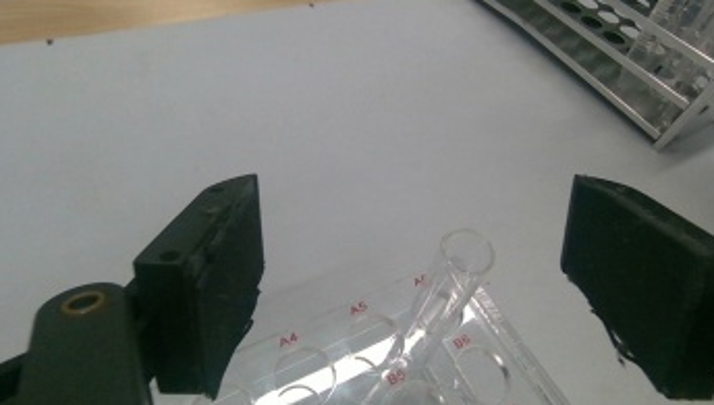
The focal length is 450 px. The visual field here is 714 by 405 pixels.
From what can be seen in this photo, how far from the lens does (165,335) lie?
6.9 cm

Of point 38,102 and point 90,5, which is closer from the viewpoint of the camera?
point 38,102

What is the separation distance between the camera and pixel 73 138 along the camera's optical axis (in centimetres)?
26.2

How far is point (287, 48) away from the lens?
0.348 metres

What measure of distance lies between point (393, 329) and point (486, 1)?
34.6 cm

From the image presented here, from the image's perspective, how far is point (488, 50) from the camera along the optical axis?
39.0cm

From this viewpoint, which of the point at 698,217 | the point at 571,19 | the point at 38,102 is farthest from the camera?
the point at 571,19

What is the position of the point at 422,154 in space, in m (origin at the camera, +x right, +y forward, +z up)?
(0.043, 0.298, 0.032)

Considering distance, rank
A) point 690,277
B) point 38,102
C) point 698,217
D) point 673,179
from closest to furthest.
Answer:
point 690,277
point 38,102
point 698,217
point 673,179

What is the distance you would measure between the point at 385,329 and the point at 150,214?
0.135 metres

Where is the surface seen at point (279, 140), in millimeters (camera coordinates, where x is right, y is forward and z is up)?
(-49, 286, 39)

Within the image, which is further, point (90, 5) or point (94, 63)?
point (90, 5)

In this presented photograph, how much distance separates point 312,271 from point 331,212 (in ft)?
0.129

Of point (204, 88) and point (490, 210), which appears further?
point (204, 88)

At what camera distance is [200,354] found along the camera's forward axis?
0.228ft

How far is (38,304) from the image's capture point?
0.201 metres

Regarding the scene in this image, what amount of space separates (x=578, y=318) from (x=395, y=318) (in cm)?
10.0

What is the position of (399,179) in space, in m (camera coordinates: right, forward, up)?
(0.027, 0.280, 0.014)

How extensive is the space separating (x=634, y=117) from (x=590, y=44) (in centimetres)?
7.4

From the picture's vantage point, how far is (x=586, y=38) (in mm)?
357

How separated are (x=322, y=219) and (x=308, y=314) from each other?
58 millimetres

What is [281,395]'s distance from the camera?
0.191 meters

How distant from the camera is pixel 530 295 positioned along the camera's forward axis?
242 mm
